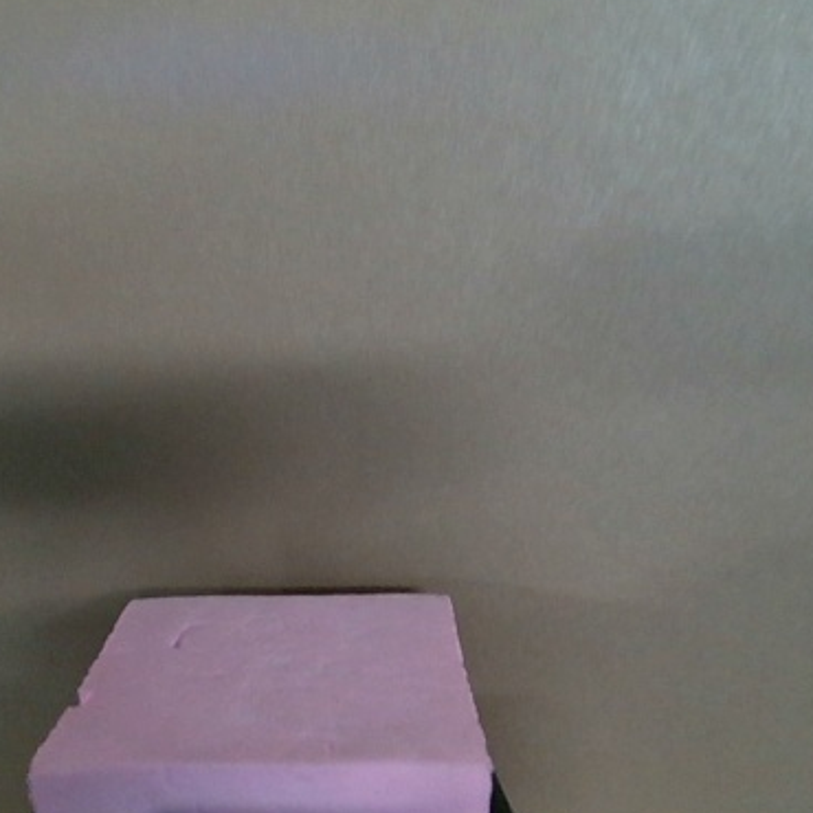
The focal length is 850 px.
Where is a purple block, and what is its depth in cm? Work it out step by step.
Position in the image: (260, 787)
Endpoints: (31, 788), (488, 788)
Span in the image = 488 - 31 = 457 px
True span ≈ 6.1 cm
Depth = focal length · true span / span in the image = 850 · 6.1 / 457 = 11.3 cm
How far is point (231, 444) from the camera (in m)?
0.178
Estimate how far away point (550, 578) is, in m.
0.177
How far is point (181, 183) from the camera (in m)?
0.167
